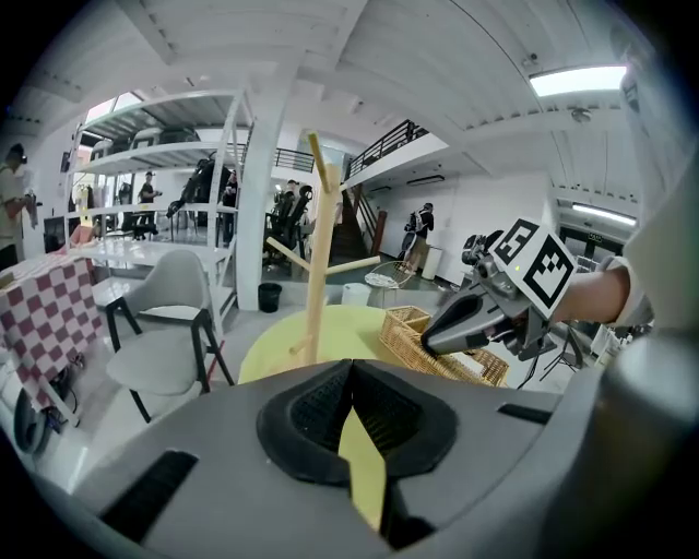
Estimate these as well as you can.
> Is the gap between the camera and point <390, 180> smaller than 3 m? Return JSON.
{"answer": false}
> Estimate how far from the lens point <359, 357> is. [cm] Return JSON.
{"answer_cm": 36.4}
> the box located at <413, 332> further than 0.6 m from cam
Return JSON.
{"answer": false}
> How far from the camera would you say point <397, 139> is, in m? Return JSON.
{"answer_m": 3.427}
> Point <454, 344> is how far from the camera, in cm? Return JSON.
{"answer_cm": 16.7}
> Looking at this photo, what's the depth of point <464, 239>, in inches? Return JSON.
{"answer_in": 118.7}
